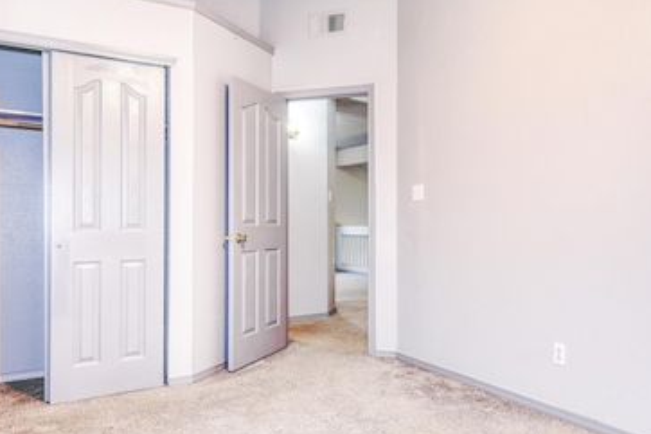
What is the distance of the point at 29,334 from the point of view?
3802 millimetres

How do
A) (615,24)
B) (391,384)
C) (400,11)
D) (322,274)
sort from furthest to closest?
(322,274)
(400,11)
(391,384)
(615,24)

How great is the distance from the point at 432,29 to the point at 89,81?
2.14 m

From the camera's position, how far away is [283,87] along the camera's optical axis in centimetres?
444

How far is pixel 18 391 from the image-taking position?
352 centimetres

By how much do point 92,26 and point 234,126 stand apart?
38.1 inches

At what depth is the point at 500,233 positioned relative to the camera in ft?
10.2

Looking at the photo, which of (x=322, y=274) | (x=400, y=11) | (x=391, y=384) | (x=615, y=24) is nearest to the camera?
(x=615, y=24)

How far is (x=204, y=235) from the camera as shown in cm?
371

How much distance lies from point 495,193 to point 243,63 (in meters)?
2.08

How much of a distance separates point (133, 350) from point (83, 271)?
562 millimetres

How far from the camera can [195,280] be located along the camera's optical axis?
363 cm

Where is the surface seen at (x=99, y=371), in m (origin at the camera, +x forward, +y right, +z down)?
(3.37, -1.31, 0.92)

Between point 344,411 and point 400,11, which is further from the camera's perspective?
point 400,11

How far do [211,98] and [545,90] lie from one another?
2.12 m

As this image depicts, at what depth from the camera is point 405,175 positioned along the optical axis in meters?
3.91

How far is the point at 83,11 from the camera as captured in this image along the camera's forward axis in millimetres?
3379

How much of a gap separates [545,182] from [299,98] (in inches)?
87.4

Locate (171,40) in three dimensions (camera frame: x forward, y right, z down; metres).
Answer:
(3.60, -0.92, -1.08)

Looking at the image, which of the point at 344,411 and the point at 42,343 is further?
the point at 42,343

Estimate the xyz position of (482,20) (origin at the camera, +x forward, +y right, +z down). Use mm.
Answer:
(3292, 957, -1172)

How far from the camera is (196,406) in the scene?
3105 mm
